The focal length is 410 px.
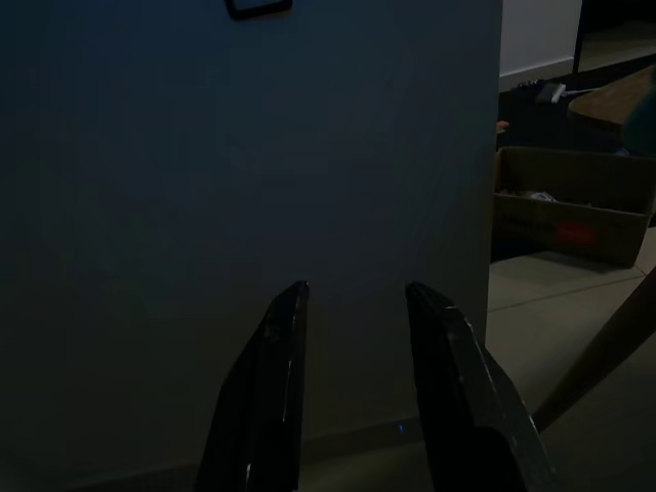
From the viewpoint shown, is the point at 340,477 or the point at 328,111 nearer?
the point at 328,111

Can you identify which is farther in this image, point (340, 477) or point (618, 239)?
point (618, 239)

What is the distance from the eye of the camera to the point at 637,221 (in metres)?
1.004

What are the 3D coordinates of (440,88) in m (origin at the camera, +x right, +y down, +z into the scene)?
(0.117, -0.171, 0.447)

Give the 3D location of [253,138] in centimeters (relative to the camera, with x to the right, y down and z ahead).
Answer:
(-8.8, -12.0, 46.0)

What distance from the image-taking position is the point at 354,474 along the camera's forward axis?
842 mm

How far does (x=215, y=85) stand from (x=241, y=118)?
0.136ft

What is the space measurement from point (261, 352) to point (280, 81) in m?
0.398

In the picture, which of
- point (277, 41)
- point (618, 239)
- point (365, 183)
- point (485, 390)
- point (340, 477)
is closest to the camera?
point (485, 390)

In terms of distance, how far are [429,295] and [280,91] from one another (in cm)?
38.2

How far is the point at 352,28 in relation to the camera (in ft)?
1.313

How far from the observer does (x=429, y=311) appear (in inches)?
3.61

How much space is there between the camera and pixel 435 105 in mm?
457

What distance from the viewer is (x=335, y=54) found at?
414mm

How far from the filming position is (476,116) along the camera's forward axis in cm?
47.0

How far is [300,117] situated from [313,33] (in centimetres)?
8.4

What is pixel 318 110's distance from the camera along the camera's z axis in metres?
0.447

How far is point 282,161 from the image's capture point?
47.9cm

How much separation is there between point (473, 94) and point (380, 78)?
0.107 m

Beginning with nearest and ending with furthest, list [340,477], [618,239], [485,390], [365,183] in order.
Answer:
1. [485,390]
2. [365,183]
3. [340,477]
4. [618,239]

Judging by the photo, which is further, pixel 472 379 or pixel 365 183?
pixel 365 183

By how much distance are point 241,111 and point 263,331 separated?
39.9 cm

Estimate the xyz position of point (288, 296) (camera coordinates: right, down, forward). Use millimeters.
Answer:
(-11, 12, 102)
